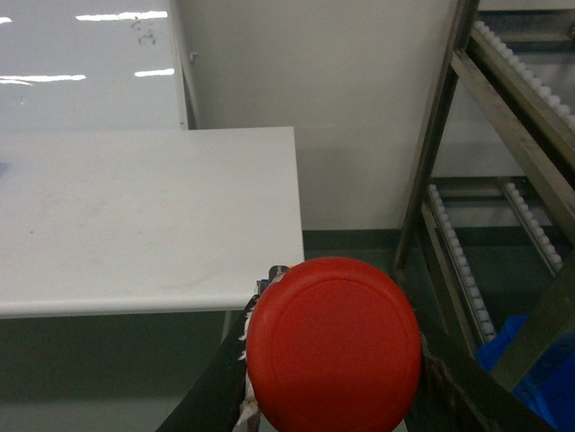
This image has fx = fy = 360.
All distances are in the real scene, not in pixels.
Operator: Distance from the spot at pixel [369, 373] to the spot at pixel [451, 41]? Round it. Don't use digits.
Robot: Ninety-nine centimetres.
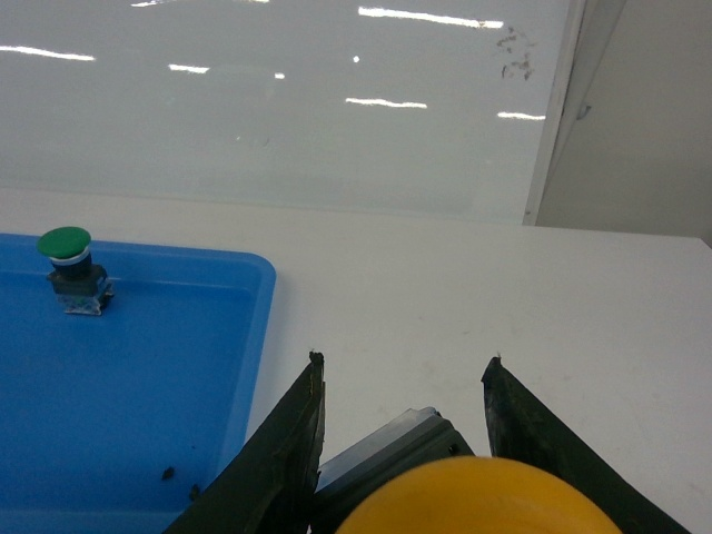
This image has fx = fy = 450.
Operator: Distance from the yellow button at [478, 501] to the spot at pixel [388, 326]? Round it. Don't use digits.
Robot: Thirty-eight centimetres.
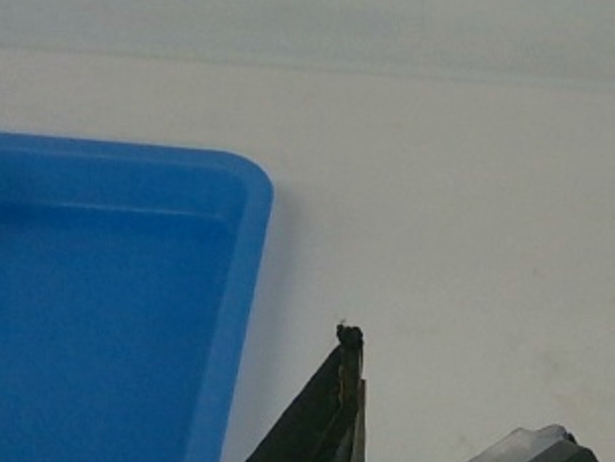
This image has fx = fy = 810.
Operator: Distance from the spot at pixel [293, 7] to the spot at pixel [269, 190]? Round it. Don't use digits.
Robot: Twenty-one centimetres.
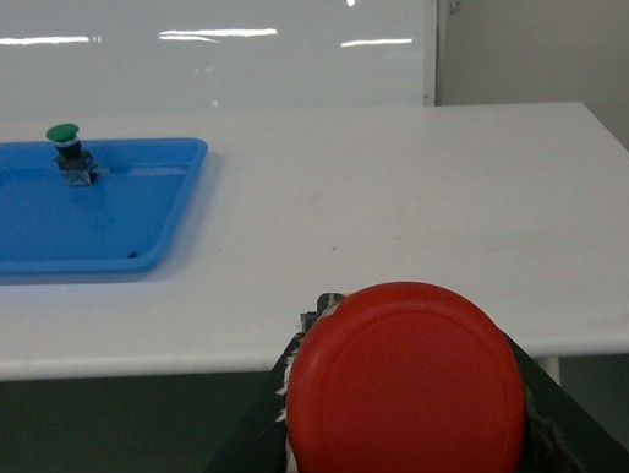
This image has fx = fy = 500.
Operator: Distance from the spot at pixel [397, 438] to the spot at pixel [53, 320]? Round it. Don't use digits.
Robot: Fifty-two centimetres.
